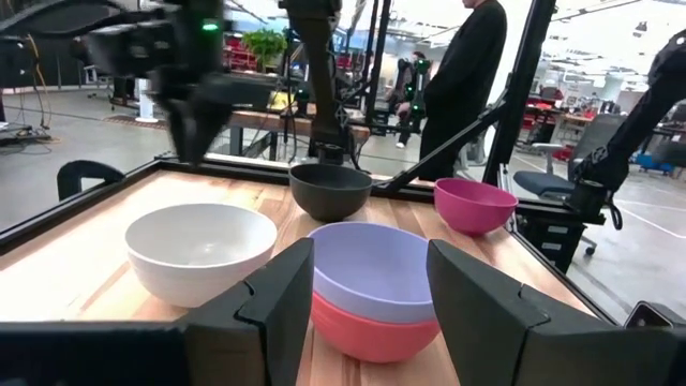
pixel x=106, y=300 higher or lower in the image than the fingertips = lower
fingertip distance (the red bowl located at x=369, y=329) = 17cm
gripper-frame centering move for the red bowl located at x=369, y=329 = 1cm to the right; 13cm down
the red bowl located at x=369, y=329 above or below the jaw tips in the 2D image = below
